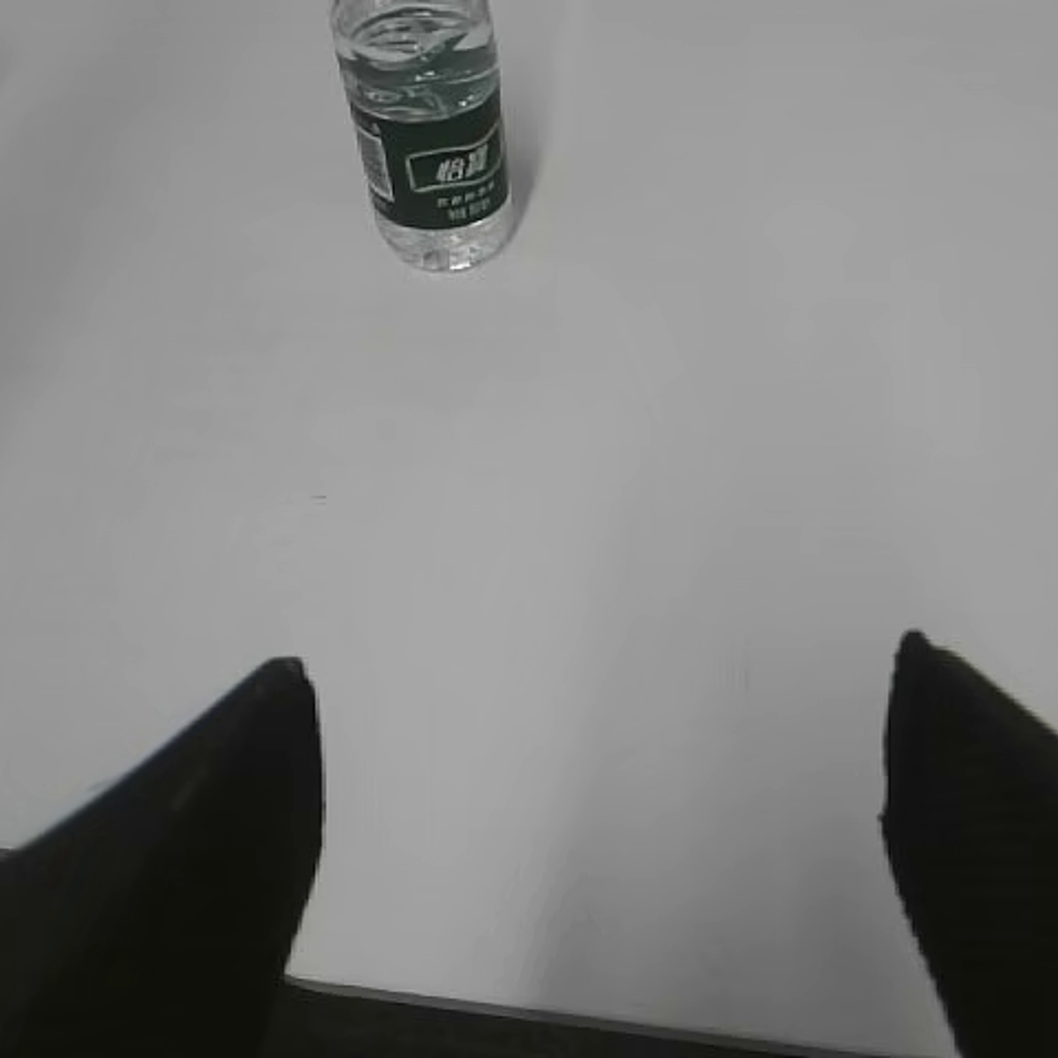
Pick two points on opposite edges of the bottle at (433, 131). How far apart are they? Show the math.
Physical size ~ 5.7 cm
Endpoints: (359, 140), (503, 123)
Apparent size = sqrt((503 - 359)**2 + (140 - 123)**2) = 145 px
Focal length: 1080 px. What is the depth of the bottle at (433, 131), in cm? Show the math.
Depth = focal length * physical size / apparent size = 1080 * 5.7 / 145 = 42.5 cm
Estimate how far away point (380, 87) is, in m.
0.407
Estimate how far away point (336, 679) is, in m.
0.365
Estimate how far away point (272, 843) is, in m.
0.103
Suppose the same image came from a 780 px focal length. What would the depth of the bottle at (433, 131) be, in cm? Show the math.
Depth = focal length * physical size / apparent size = 780 * 5.7 / 145 = 30.7 cm
